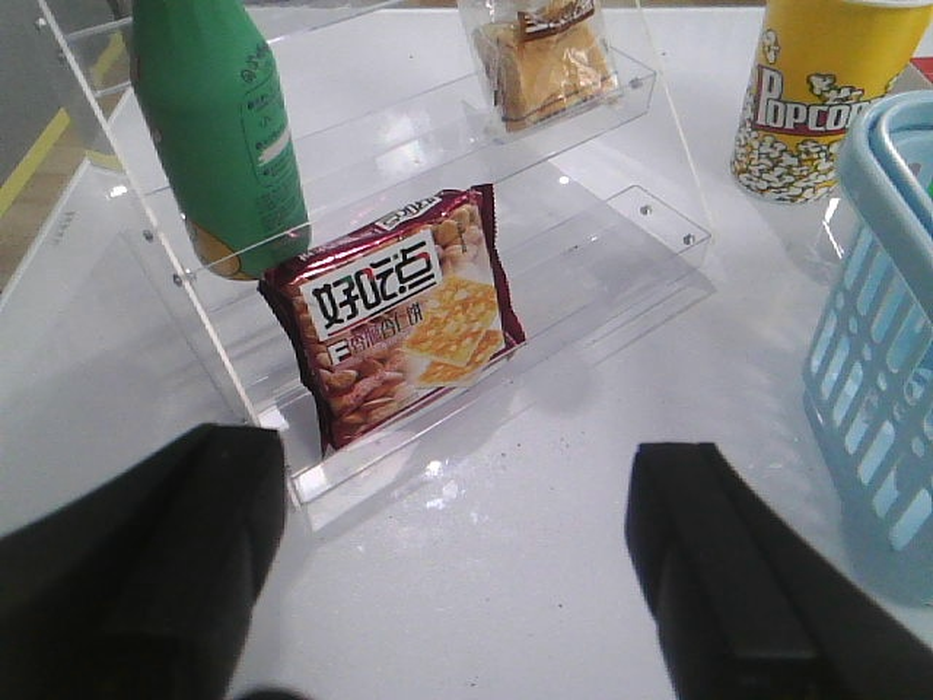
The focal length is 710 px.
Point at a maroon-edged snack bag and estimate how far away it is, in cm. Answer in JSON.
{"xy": [397, 314], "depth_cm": 40.1}
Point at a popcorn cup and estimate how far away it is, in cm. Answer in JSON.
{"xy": [831, 57], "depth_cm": 49.8}
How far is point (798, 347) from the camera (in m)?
0.496
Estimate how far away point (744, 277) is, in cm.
54.3
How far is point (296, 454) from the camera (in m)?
0.440
